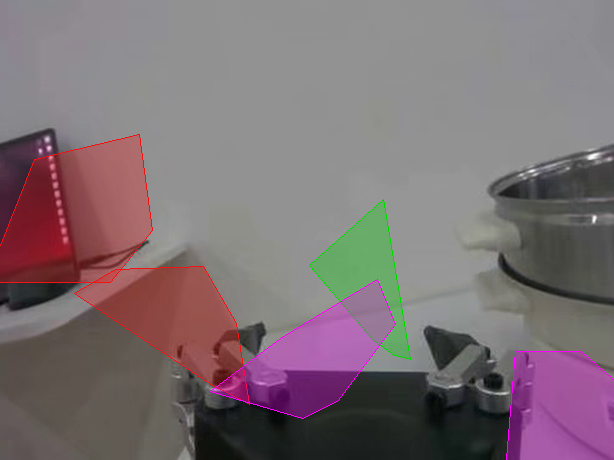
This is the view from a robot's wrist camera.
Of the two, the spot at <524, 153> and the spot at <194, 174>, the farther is the spot at <194, 174>.
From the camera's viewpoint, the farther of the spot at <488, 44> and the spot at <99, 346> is the spot at <99, 346>.
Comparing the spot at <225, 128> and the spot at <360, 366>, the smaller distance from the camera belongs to the spot at <360, 366>.
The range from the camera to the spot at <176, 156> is 739 mm.
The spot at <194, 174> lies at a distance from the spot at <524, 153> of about 557 mm.
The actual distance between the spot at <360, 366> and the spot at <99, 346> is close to 554 mm.
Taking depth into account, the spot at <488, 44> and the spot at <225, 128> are 445 mm apart.
